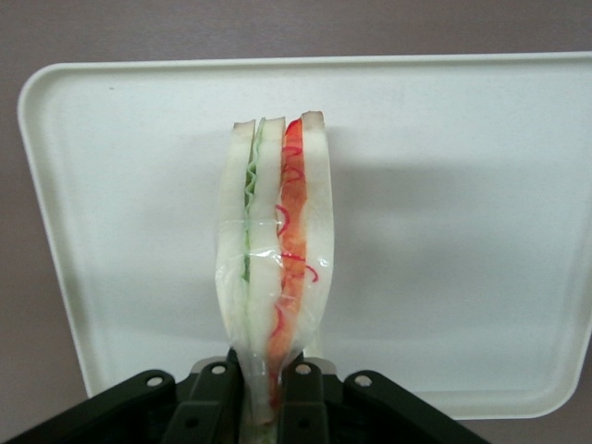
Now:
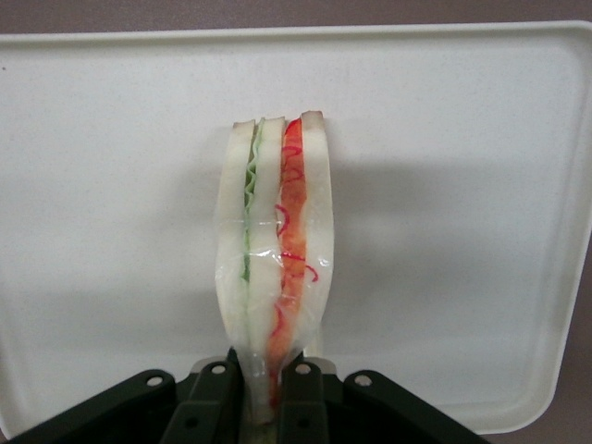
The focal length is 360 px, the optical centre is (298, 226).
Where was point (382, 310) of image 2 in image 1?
[421, 302]
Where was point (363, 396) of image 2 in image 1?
on the gripper
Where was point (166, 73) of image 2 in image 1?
[246, 93]
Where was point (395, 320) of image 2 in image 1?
[432, 311]
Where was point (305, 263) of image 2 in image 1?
moved
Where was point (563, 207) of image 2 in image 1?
[591, 214]
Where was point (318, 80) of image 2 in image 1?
[376, 99]
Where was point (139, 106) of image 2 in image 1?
[221, 120]
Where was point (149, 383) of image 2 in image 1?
on the gripper
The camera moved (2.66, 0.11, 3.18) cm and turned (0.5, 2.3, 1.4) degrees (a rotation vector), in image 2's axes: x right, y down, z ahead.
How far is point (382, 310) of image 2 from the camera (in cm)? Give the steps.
Match in image 1: (421, 302)
Lens distortion: small
With the camera's turn undone = (421, 302) rotated by (-0.5, -2.3, -1.4) degrees = (407, 301)
Disparity in x = 407 − 382 = 25 px
Pixels from centre = 407 − 298 = 109 px
Depth = (focal length × move right − pixels from centre × move ahead) ÷ disparity = (360 × 2.66 − 109 × 3.18) ÷ 25 = (957.6 − 346.62) ÷ 25 = 610.98 ÷ 25 = 24.4 cm
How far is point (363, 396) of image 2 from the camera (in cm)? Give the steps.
Match in image 1: it moves with the camera, so can't triangulate
Depth by eye ≈ 10.3 cm
